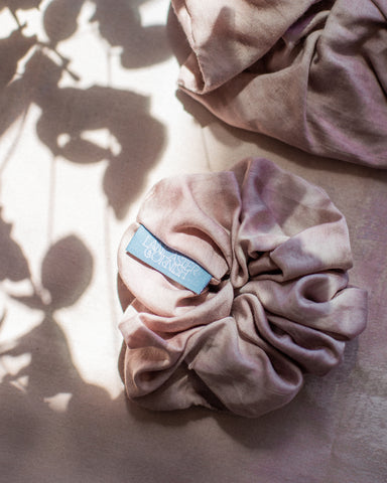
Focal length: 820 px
1. Does the blue fabric label seen at (167, 261) measure less than 2.8 centimeters from side to side?
Yes
2. What is the real-world size of the blue fabric label seen at (167, 261) at its longest?
4.6 centimeters
3. depth of the large silk scrunchie seen at (243, 296)
43.6 centimeters
4. What's the z-distance of the blue fabric label seen at (167, 261) from the camera?
43.4 centimeters
5. Hey, how wide's the large silk scrunchie seen at (243, 296)?
13.9 centimeters
6. How far is the blue fabric label seen at (167, 261) from the large silk scrunchie seen at (243, 296)?
4.5 centimeters
